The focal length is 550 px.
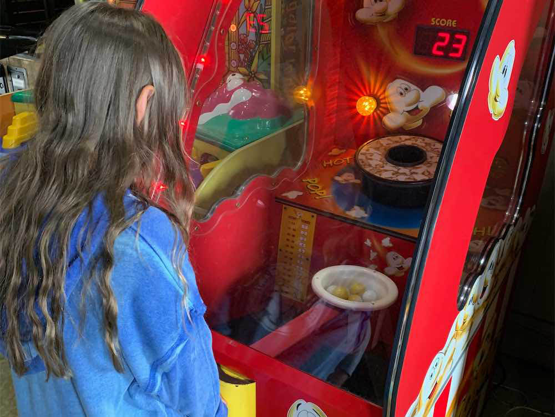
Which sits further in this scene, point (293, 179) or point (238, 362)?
point (293, 179)

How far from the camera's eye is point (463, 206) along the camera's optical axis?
0.97m

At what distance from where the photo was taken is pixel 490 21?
83 centimetres

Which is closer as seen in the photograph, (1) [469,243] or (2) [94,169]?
(2) [94,169]

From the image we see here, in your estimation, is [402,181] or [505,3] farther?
[402,181]

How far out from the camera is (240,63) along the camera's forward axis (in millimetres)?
1505

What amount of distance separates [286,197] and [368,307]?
42 cm

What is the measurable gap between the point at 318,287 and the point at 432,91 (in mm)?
678

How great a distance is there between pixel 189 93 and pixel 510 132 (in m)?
0.80

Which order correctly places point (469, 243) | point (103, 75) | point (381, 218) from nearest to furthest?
point (103, 75) < point (469, 243) < point (381, 218)

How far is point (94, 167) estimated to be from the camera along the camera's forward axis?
83cm

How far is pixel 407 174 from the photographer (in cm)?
147

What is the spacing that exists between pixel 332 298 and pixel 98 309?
64 centimetres

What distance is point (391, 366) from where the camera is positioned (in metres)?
0.95

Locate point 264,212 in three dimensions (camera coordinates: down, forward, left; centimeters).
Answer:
(1, 154, 4)

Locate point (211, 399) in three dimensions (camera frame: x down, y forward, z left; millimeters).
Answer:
(357, 1023, 123)

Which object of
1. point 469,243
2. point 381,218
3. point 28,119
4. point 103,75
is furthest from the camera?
point 28,119

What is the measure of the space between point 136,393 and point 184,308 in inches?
8.3

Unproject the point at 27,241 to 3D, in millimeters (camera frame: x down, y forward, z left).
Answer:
(50, 824, 377)

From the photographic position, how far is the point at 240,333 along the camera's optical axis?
1.35m

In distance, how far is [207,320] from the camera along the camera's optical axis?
1.43 metres

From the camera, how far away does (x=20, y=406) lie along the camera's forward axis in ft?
3.66

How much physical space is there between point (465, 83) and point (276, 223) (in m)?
0.81
